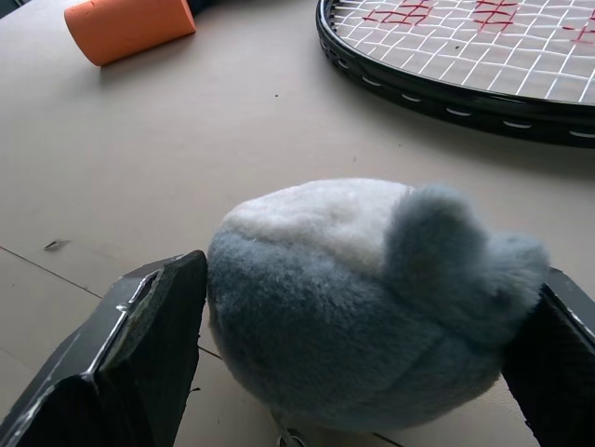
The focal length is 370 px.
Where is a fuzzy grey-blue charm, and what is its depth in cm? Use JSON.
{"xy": [362, 308], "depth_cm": 6.8}
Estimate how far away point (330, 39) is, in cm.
21.4
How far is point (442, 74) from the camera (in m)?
0.186
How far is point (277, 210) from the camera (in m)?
0.088
